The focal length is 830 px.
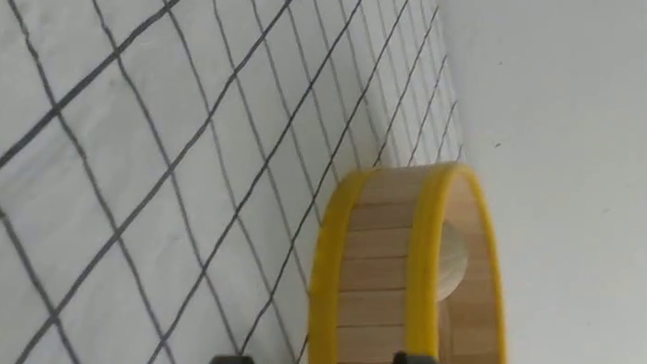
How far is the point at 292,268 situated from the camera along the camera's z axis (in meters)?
0.436

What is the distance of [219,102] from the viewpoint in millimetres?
373

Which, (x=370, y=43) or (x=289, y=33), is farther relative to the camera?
(x=370, y=43)

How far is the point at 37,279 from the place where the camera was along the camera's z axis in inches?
9.78

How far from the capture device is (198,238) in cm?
34.4

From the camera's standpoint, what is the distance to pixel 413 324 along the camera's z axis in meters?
0.415

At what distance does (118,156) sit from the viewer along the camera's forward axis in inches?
11.53

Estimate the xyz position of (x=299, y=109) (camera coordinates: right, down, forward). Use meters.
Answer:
(-0.013, -0.040, 0.464)

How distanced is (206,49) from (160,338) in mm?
129

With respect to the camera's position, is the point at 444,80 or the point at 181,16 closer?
the point at 181,16

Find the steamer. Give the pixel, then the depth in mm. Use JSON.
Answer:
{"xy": [377, 269], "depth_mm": 438}

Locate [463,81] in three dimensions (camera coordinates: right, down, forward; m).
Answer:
(0.136, -0.098, 0.821)

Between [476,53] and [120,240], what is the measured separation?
0.575 m

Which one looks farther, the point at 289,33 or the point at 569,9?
the point at 569,9

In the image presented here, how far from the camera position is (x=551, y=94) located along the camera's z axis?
802 mm

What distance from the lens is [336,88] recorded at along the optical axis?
1.724 ft

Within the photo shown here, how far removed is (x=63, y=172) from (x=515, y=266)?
71.4 centimetres

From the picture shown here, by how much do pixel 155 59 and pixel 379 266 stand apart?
17.6 centimetres
